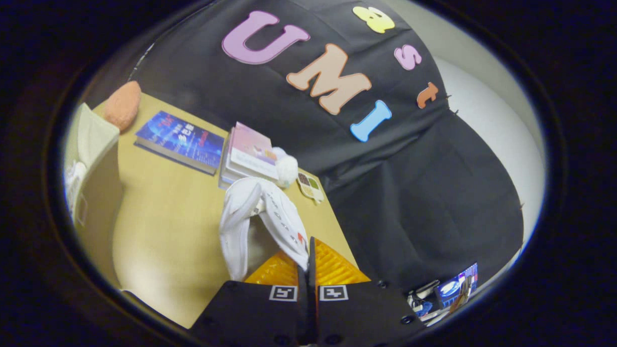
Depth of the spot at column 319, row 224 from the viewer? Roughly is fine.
Approx. 63 cm

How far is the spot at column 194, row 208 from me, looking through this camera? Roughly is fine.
Approx. 31 cm

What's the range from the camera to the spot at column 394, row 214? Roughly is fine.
Approx. 92 cm

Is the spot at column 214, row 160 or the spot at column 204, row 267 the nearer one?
The spot at column 204, row 267

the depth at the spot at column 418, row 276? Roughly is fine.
Approx. 61 cm

